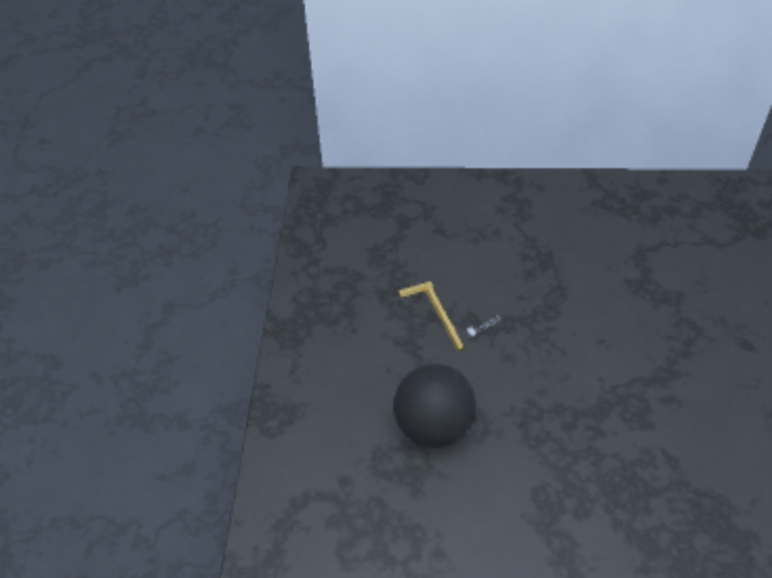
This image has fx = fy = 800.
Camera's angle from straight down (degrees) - 42°
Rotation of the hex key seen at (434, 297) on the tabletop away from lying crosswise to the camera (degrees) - 70°
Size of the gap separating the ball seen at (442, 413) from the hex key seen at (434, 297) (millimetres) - 53 mm
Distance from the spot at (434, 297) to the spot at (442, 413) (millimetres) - 169 mm
